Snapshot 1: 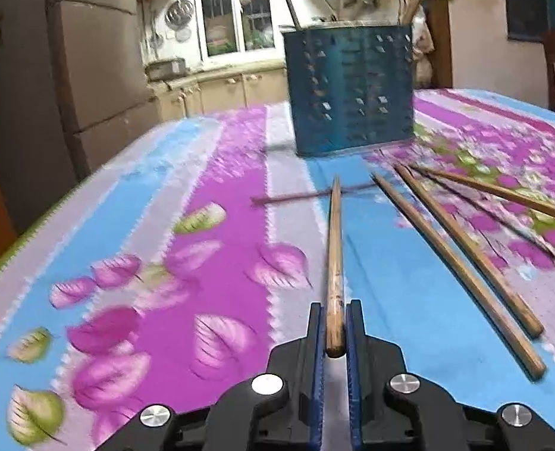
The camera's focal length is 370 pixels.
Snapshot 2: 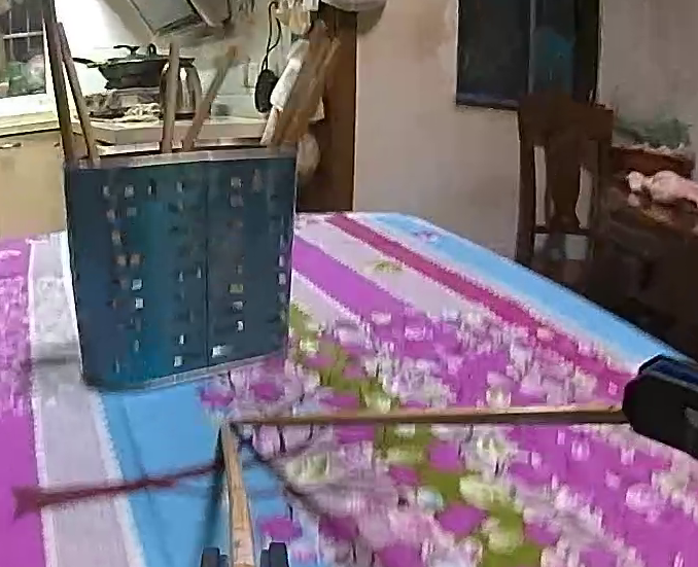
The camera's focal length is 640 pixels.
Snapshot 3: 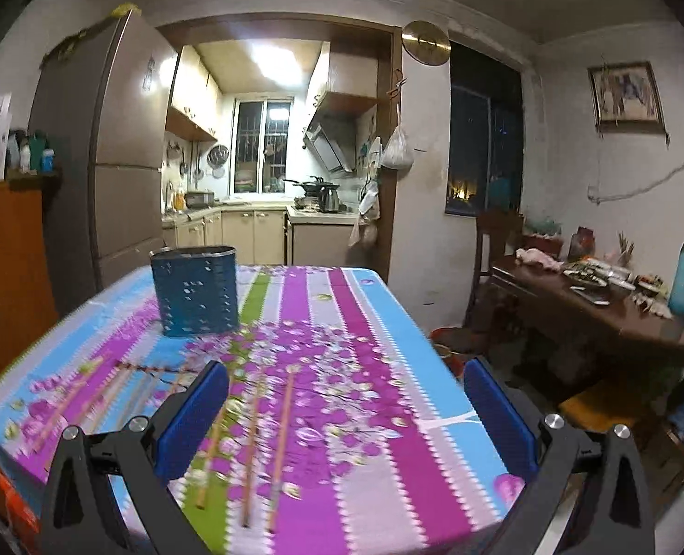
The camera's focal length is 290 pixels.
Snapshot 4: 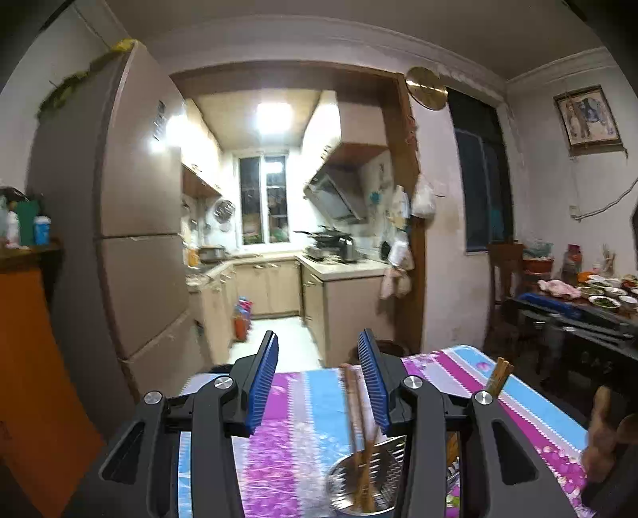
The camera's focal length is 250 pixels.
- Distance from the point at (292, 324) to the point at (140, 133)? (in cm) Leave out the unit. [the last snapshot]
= 255.4
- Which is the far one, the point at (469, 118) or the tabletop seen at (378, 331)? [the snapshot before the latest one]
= point at (469, 118)
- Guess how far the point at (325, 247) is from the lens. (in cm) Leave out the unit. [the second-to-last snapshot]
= 191.5
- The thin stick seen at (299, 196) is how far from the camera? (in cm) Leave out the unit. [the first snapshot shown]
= 30.6
